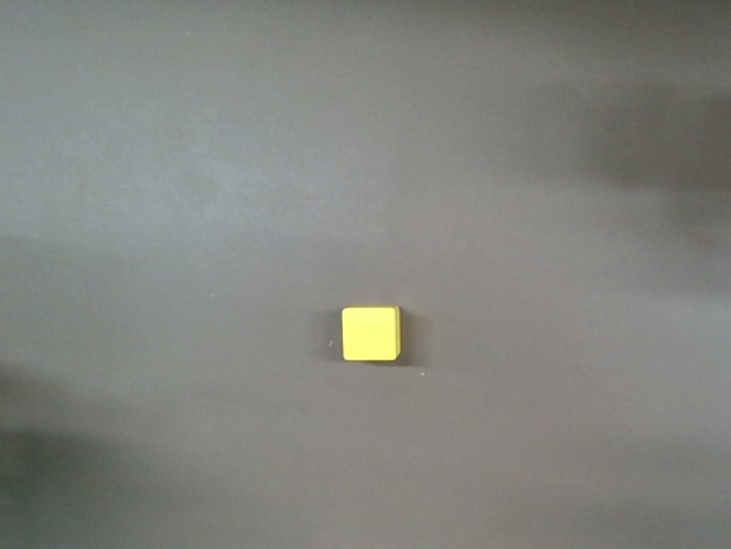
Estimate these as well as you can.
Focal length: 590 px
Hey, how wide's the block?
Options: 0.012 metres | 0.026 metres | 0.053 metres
0.053 metres
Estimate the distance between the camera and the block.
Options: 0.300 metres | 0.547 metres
0.547 metres
